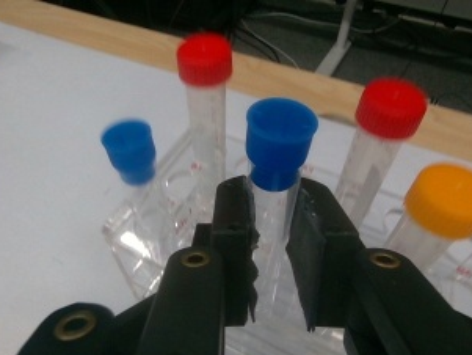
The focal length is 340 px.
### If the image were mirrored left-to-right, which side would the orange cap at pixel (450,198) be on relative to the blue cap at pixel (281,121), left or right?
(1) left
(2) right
(1)

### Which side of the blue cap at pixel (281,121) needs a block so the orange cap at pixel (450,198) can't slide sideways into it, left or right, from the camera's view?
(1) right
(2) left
(1)

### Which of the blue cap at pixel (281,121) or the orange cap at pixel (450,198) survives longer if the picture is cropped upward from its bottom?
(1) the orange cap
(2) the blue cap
(2)

